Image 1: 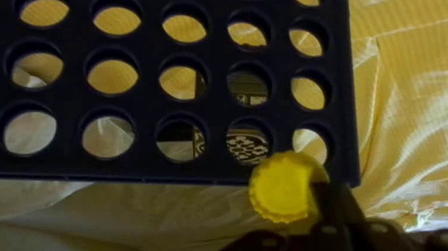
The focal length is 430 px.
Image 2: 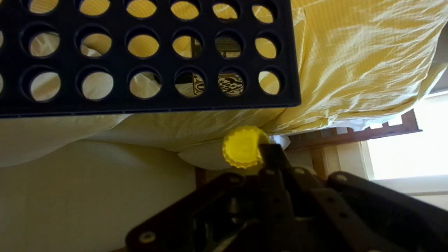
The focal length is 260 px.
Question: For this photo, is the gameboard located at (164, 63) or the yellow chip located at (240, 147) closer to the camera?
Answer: The yellow chip.

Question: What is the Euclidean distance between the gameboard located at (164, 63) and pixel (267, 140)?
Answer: 101 millimetres.

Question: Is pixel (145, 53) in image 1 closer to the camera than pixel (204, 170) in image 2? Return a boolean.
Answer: True

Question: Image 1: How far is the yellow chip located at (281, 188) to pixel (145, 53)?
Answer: 104 millimetres.

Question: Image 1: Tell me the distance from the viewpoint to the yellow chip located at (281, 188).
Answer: 168 millimetres.

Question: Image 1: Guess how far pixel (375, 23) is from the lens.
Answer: 402 millimetres.

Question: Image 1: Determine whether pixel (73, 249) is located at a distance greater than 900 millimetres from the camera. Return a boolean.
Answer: True

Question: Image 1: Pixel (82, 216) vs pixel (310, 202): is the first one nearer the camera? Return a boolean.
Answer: False

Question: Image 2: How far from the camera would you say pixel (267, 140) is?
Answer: 174 millimetres.

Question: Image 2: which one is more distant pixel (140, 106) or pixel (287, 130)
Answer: Pixel (287, 130).

